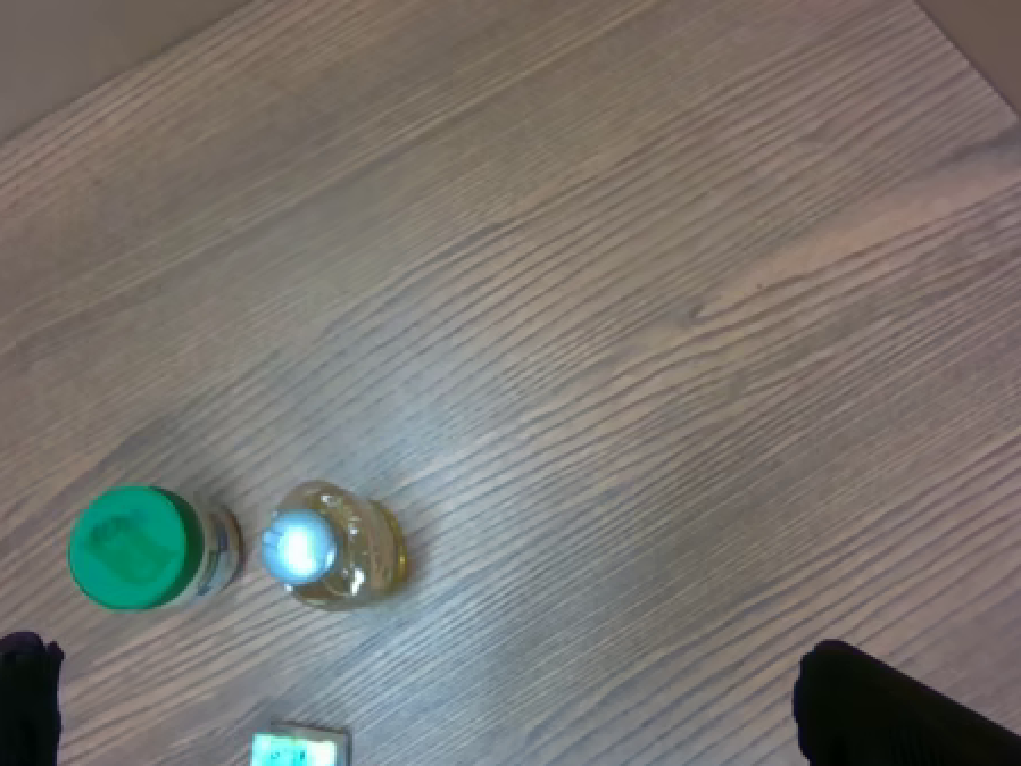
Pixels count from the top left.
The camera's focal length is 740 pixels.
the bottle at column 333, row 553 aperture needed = 2.4 inches
